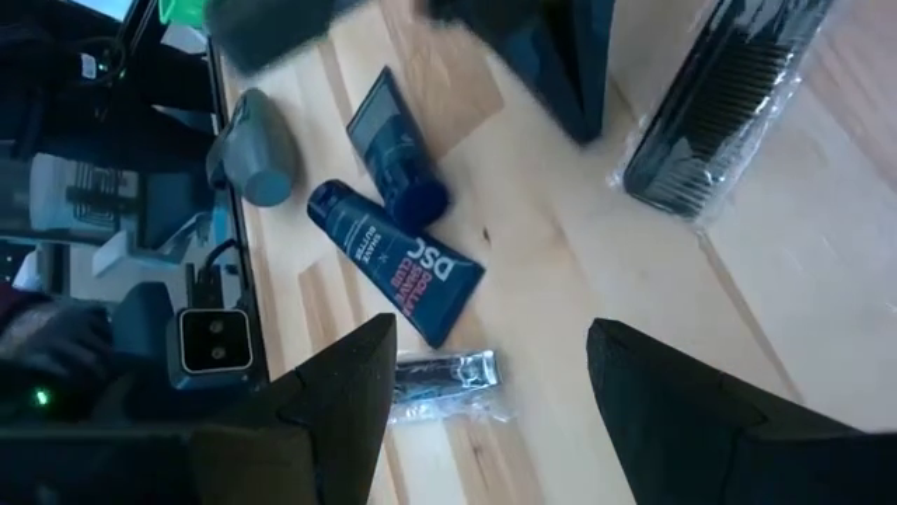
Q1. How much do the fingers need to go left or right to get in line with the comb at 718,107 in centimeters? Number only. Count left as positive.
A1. -7.8

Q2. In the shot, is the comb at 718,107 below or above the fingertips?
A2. above

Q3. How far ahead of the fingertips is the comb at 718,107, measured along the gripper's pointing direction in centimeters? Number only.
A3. 6.1

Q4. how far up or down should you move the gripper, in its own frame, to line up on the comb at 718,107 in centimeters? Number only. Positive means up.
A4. 4.8

